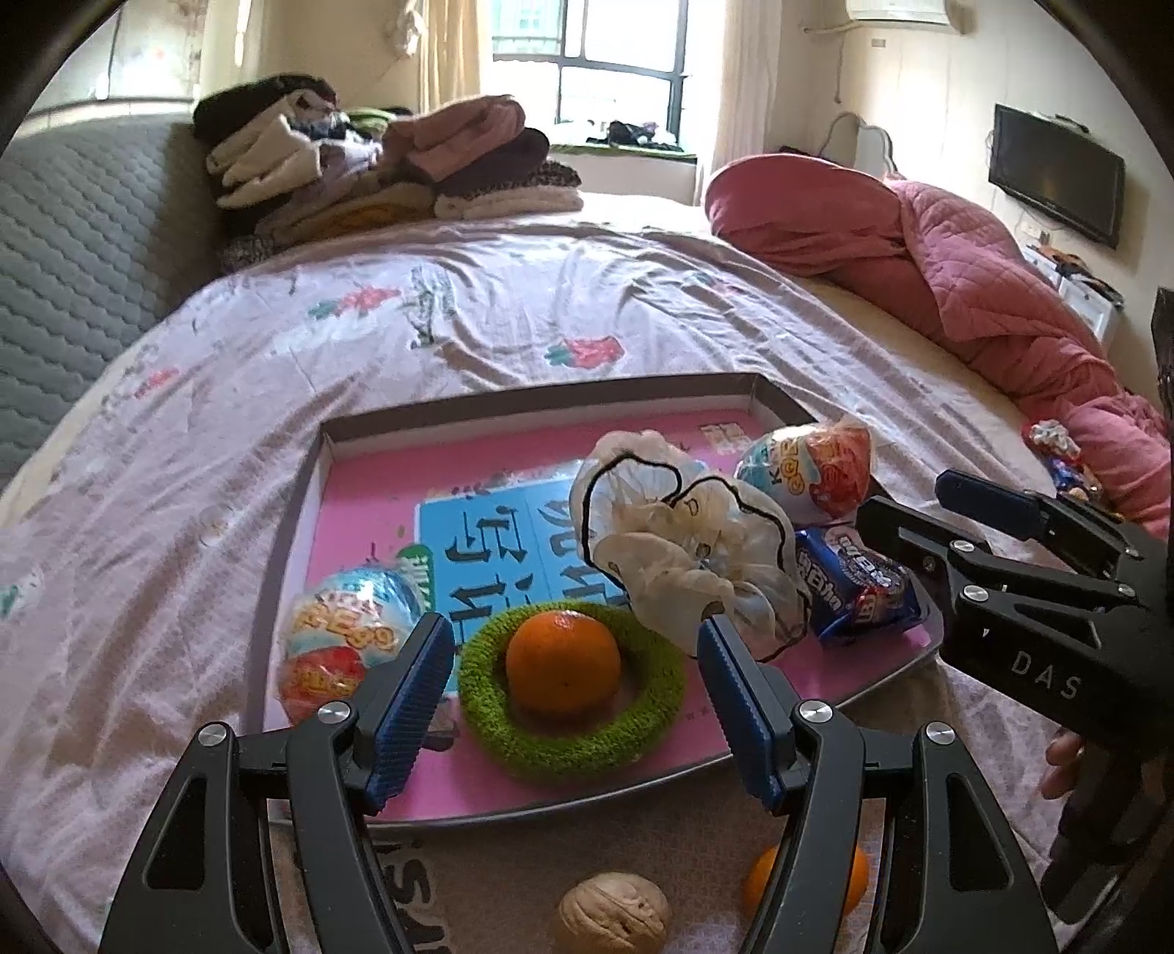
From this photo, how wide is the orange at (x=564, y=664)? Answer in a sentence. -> The physical width of the orange at (x=564, y=664) comes out to 38 mm.
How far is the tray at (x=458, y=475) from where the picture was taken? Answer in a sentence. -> The tray at (x=458, y=475) sits 252 mm from the camera.
